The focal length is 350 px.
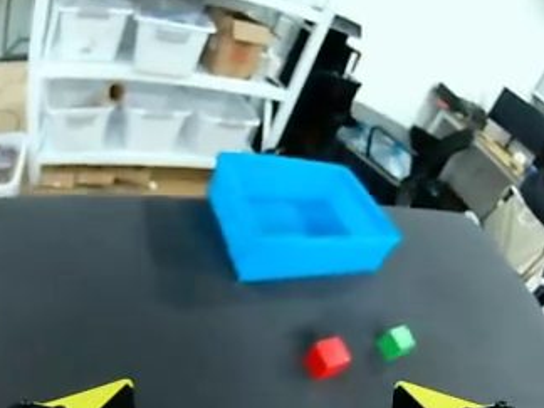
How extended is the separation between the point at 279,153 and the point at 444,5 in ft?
5.722

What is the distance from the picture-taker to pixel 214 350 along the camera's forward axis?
31.4cm

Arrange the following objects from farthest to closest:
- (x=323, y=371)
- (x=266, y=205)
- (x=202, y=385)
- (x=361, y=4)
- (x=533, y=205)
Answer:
(x=361, y=4), (x=533, y=205), (x=266, y=205), (x=323, y=371), (x=202, y=385)

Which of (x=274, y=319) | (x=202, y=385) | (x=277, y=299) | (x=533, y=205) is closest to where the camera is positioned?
(x=202, y=385)

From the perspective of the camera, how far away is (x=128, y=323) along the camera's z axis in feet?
0.979

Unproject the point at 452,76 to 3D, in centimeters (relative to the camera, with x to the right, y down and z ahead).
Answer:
(143.5, -107.4, 246.9)

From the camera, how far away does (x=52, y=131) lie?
1.263m

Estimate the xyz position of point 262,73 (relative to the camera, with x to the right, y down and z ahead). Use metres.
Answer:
(-0.041, -0.632, 1.623)

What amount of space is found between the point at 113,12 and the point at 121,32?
0.308ft

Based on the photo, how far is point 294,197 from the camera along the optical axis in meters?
0.564

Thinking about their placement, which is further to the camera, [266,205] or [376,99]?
[376,99]

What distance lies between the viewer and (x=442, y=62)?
2.368 m

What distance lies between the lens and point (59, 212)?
0.367m

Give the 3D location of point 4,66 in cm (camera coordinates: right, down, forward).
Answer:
(-214.7, -123.4, 213.7)

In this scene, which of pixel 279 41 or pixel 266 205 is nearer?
pixel 266 205

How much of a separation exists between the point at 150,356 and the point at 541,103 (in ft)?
12.374

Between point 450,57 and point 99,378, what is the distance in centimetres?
292.5

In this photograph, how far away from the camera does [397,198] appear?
132.6 centimetres

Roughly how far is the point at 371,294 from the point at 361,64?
6.956 ft

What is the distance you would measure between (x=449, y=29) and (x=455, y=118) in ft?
2.391

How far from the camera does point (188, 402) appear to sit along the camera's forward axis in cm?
26.1

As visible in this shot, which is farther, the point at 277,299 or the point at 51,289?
the point at 277,299

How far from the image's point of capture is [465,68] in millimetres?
2447
